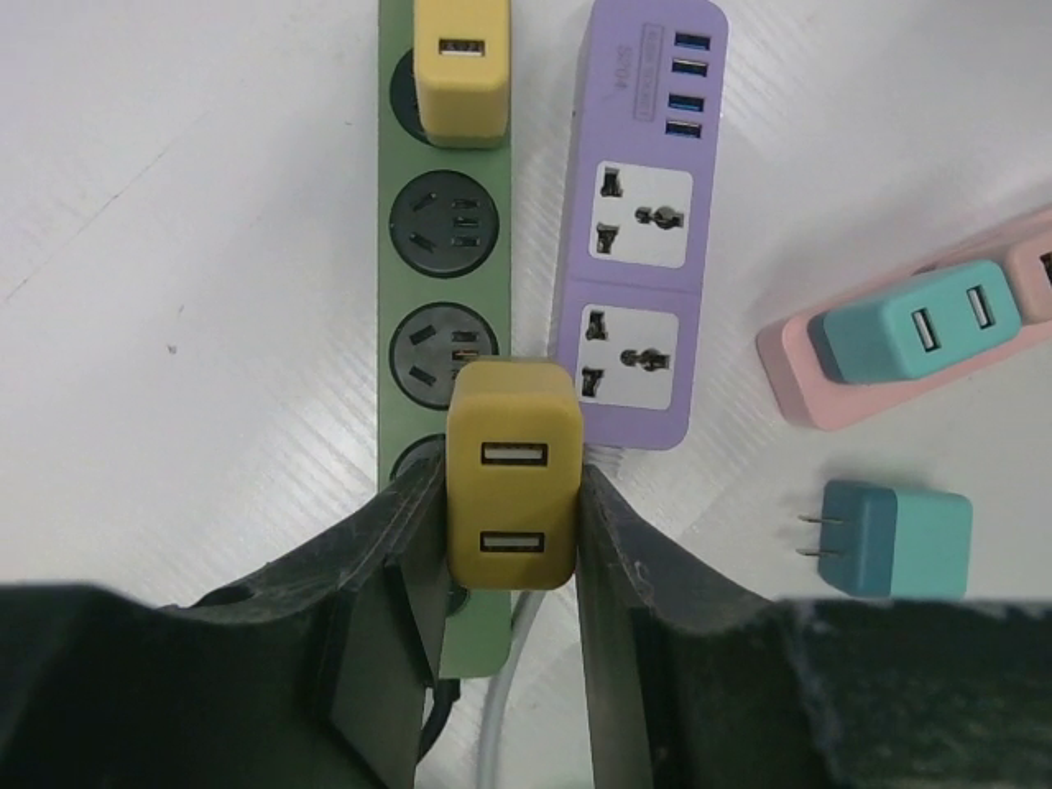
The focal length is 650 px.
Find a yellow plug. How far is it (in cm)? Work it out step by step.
Pixel: (513, 423)
Edge pixels: (447, 475), (581, 475)
Size in pixels = 581 - 447 = 134 px
Physical size ≈ 2.5 cm
Distance from the camera = focal length × physical size / size in pixels = 650 × 2.5 / 134 = 12.1 cm
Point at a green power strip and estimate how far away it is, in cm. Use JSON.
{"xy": [444, 245], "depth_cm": 21.6}
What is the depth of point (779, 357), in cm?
23.5
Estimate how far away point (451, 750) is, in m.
0.070
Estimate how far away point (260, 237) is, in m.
0.241
